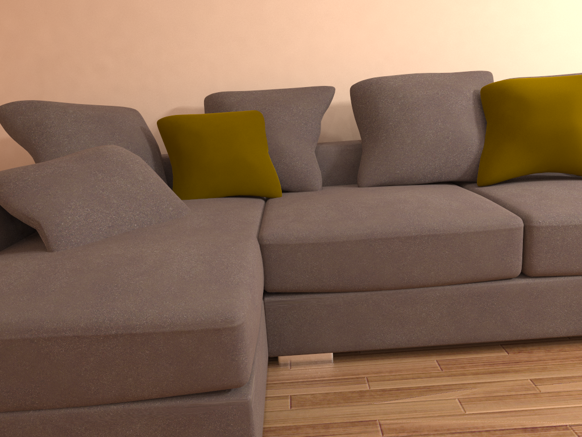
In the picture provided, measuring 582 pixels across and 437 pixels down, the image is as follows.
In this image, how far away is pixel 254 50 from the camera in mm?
3087

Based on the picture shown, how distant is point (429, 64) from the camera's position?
311cm

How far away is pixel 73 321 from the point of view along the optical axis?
1260 millimetres

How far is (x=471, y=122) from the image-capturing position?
251 cm

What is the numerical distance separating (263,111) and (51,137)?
1.05 meters

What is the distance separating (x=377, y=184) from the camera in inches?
101

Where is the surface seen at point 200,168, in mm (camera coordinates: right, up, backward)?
(-446, 246, -2494)

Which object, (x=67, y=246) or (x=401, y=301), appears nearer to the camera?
(x=67, y=246)

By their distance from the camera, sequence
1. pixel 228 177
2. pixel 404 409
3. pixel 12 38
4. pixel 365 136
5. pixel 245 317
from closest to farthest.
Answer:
pixel 245 317 < pixel 404 409 < pixel 228 177 < pixel 365 136 < pixel 12 38

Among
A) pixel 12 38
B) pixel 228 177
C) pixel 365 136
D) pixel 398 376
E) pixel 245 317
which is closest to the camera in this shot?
pixel 245 317

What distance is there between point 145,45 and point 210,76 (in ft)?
1.41

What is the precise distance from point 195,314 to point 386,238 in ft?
2.81

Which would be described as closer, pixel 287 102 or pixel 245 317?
pixel 245 317

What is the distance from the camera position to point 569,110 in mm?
2252

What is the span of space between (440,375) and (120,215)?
4.39 feet

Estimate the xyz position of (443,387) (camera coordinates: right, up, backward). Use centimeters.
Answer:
(54, -60, -179)

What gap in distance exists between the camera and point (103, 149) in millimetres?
2118

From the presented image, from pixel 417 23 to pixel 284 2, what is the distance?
32.0 inches

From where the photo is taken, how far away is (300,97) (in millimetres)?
2767

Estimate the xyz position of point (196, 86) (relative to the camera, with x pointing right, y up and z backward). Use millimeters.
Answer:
(-585, 822, -3137)

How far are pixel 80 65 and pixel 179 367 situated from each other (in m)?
2.47

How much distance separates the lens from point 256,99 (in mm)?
2784

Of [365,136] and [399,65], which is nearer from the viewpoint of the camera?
[365,136]
